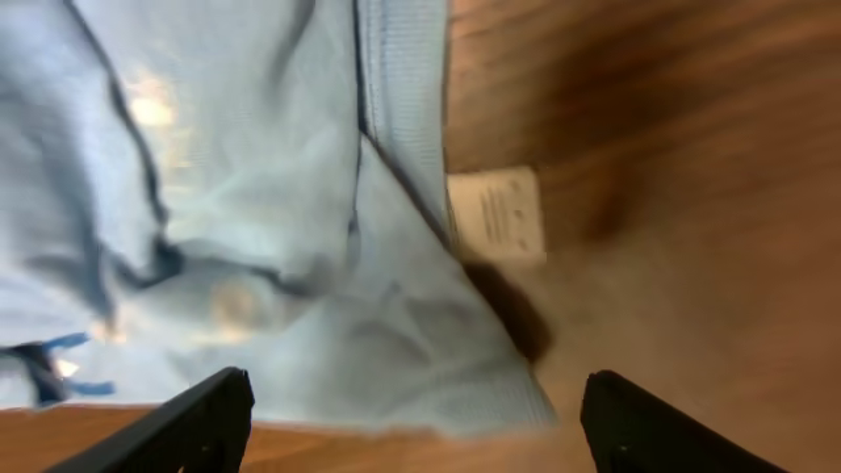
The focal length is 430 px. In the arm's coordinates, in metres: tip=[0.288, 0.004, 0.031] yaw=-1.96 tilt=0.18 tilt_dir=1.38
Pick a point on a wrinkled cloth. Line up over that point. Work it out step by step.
Wrinkled cloth: pixel (224, 164)
Where the gripper would land: (437, 305)
Gap right in the image ~ -0.058 m
Gap up in the image ~ 0.040 m
Image right, in the arm's axes = (cos(yaw), sin(yaw)) = (cos(-1.96), sin(-1.96)) = (-0.379, -0.925)
Image up, in the arm's axes = (-sin(yaw), cos(yaw)) = (0.925, -0.379)
Move = gap right * image right + gap up * image up = -0.058 * (-0.379, -0.925) + 0.040 * (0.925, -0.379) = (0.059, 0.038) m
Target = tip + move = (0.288, 0.004) + (0.059, 0.038) = (0.347, 0.042) m
Distance to move = sqrt(0.059**2 + 0.038**2) = 0.070 m
Already lined up (within 0.02 m)? 0.070 >= 0.02, so no
